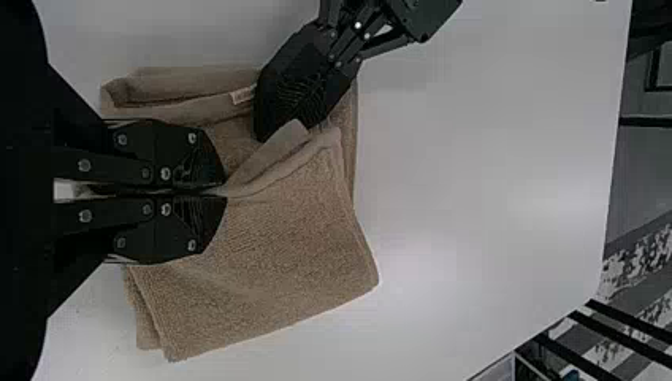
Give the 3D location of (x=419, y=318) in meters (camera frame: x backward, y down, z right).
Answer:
(-0.416, 0.157, 0.095)

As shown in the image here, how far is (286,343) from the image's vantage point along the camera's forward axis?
335 millimetres

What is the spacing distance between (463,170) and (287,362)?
0.924 feet

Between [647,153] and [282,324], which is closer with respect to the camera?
[282,324]

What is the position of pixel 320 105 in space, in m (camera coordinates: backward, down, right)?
(-0.265, -0.064, -0.015)

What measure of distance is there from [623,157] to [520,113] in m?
2.476

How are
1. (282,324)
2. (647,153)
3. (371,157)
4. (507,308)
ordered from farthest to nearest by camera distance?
(647,153) > (507,308) > (371,157) > (282,324)

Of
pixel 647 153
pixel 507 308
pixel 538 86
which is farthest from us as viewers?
pixel 647 153

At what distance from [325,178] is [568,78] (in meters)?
0.396

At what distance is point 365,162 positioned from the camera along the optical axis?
13.17 inches

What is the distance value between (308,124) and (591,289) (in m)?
0.639

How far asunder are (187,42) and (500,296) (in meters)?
0.485

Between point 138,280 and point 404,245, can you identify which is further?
point 404,245

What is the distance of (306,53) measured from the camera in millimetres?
239

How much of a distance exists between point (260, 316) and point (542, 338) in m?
2.125

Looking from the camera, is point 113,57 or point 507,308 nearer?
point 113,57

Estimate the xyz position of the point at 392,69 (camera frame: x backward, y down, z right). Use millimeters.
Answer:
(-327, -114, 49)

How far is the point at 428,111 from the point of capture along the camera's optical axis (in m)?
0.358

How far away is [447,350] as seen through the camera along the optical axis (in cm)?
45.5

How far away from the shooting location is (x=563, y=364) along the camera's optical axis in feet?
7.382

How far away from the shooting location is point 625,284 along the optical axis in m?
2.664

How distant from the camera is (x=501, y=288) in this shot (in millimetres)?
482

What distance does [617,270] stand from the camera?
255.3 cm
